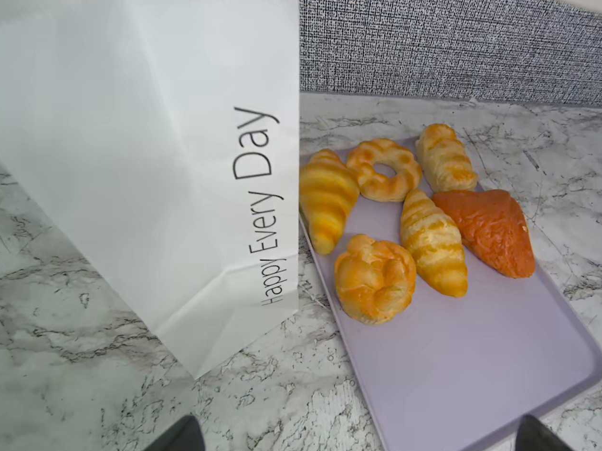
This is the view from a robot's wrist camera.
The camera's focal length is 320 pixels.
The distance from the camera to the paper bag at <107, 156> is 142 millimeters.
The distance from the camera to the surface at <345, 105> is 549 millimeters.
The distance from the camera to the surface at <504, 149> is 499 millimeters.
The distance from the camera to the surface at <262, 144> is 175 millimeters.
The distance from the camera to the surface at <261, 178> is 191 millimeters.
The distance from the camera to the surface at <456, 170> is 404 millimeters.
